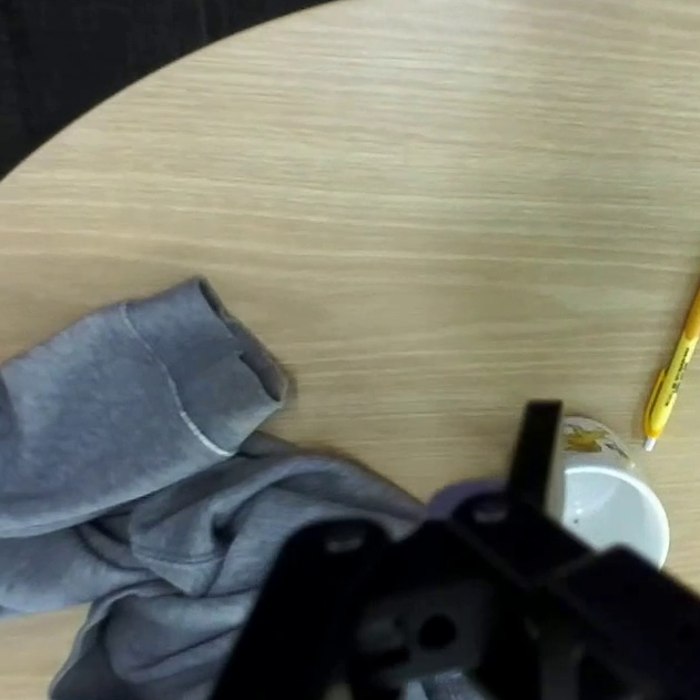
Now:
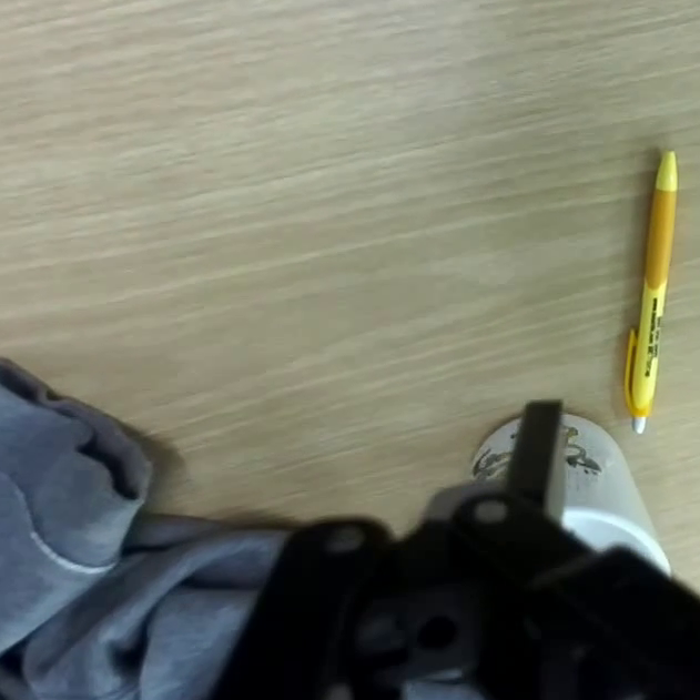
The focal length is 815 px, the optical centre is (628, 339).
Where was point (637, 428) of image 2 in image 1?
[646, 447]
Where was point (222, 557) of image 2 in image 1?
[313, 470]
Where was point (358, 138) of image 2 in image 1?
[520, 184]
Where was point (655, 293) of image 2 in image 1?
[688, 344]
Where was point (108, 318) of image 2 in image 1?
[292, 266]
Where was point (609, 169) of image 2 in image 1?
[680, 248]
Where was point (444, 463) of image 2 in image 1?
[496, 442]
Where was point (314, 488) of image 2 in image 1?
[388, 439]
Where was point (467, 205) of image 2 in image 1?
[576, 249]
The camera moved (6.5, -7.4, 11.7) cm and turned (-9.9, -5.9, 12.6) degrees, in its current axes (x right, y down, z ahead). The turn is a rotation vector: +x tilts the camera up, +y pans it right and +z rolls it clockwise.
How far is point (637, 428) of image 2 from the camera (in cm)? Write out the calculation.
In image 1: (646, 447)
Lens distortion: small
Without the rotation = (646, 447) rotated by (9.9, 5.9, -12.6) degrees = (737, 291)
Parallax in y = 291 - 428 = -137 px
Pixels from centre = 291 - 339 = -48 px
Depth = (focal length * move down - pixels from centre * move ahead) / parallax = (815 * (-7.4) - (-48) * 11.7) / (-137) = (-6031 - (-561.6)) / (-137) = -5469.4 / (-137) = 39.9 cm
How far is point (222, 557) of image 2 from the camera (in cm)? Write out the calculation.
In image 1: (313, 470)
Lens distortion: small
Without the rotation = (313, 470) rotated by (9.9, 5.9, -12.6) degrees = (429, 380)
Parallax in x = 429 - 222 = 207 px
Pixels from centre = 429 - 628 = -199 px
Depth = (focal length * move right - pixels from centre * move ahead) / parallax = (815 * 6.5 - (-199) * 11.7) / 207 = (5297.5 - (-2328.3)) / 207 = 7625.8 / 207 = 36.8 cm
